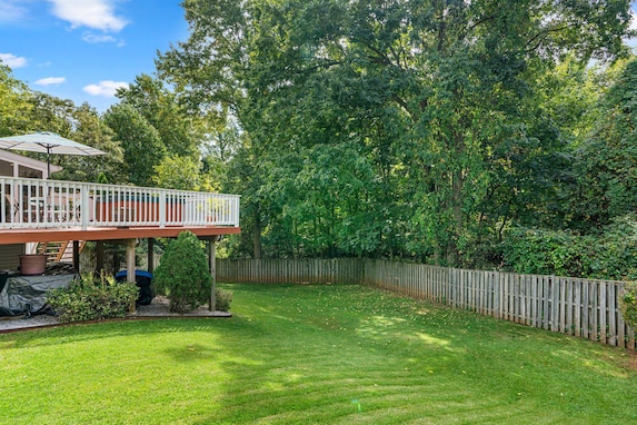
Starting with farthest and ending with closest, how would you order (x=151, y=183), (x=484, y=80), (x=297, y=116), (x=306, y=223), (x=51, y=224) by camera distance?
(x=151, y=183) → (x=306, y=223) → (x=297, y=116) → (x=484, y=80) → (x=51, y=224)

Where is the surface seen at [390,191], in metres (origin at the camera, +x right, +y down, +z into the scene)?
(2.89, -0.81, 14.96)

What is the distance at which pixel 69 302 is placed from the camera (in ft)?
24.3

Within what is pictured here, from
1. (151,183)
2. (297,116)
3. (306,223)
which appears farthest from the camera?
(151,183)

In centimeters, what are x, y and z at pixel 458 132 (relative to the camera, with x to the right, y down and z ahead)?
(443, -250, 1183)

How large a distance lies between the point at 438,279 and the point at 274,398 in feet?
28.5

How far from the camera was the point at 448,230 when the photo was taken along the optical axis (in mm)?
12002

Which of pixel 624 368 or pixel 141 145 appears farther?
pixel 141 145

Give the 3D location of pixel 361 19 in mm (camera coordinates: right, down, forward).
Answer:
(1457, -6411, 12681)

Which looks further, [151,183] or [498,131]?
[151,183]

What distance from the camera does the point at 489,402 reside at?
4.46 m

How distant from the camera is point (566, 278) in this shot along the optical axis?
7.90 m

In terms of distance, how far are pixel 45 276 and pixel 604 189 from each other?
47.1ft

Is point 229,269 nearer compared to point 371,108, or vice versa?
point 371,108

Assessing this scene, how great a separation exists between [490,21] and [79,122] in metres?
22.2

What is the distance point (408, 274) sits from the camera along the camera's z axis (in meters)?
13.3

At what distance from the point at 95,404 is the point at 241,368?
1773 millimetres

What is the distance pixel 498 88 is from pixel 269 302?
9882mm

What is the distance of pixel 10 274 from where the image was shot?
813cm

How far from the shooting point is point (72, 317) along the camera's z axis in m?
7.38

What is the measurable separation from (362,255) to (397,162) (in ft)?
17.0

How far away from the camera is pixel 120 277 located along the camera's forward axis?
9.57 meters

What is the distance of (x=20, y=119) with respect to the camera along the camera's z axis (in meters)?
19.3
